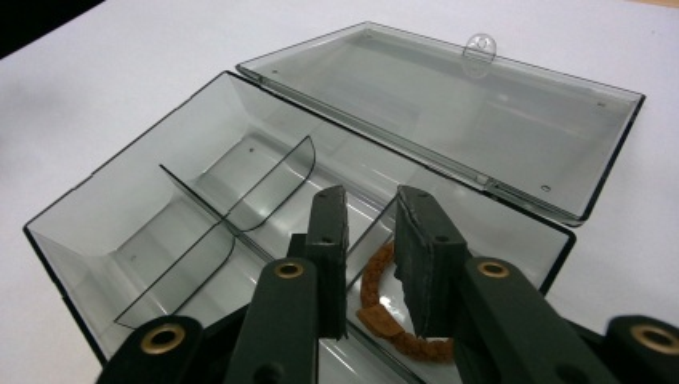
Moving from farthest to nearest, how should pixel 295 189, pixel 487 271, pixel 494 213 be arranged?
pixel 295 189
pixel 494 213
pixel 487 271

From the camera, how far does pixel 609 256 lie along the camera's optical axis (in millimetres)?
140

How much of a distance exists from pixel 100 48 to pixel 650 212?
0.445 metres

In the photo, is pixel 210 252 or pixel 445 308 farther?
pixel 210 252

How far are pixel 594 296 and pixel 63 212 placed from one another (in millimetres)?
228

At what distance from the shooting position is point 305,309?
0.191 feet

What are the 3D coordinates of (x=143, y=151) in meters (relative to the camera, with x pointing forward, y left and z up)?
(0.174, 0.098, 0.020)

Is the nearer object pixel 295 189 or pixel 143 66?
pixel 295 189

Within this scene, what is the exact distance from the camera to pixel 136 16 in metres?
0.370

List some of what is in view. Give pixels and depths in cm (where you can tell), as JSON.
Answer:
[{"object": "box", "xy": [120, 216], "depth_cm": 18.2}, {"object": "lid", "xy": [447, 103], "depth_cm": 20.6}, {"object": "brown beaded ring", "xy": [373, 303]}]

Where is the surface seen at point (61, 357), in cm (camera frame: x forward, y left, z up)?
(16.0, 12.8, -7.7)

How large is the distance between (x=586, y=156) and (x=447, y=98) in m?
0.079

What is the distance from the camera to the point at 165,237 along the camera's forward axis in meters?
0.188

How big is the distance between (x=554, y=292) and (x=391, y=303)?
0.211 feet

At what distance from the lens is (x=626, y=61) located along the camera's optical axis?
0.198m

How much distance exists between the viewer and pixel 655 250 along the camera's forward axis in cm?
13.9

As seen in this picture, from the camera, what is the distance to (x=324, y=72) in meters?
0.247

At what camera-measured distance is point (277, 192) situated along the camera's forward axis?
18.0 cm
